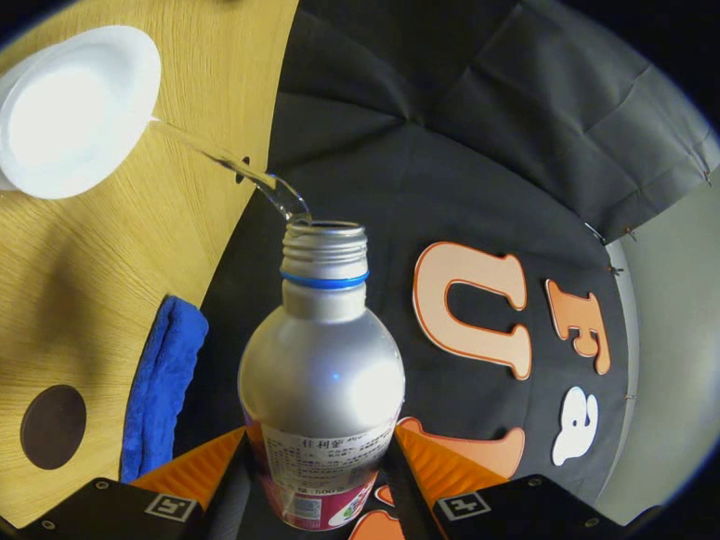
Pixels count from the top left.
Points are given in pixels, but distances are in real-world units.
- Euclidean pixel [421, 249]–pixel [375, 197]: 16.0 centimetres
- pixel [335, 469] to pixel [383, 396] straight line: 3.7 centimetres
- excess range of pixel [230, 347] relative to pixel [298, 435]: 34.2 centimetres
- farther from viewpoint pixel [369, 119] vs pixel [421, 249]: pixel [369, 119]
- pixel [375, 197] distance from viewpoint: 62.4 centimetres
- camera-to-pixel [383, 396] distance: 8.5 centimetres
- pixel [335, 469] camera distance: 8.2 centimetres
- pixel [230, 347] / pixel [298, 435] distance: 39.6 centimetres
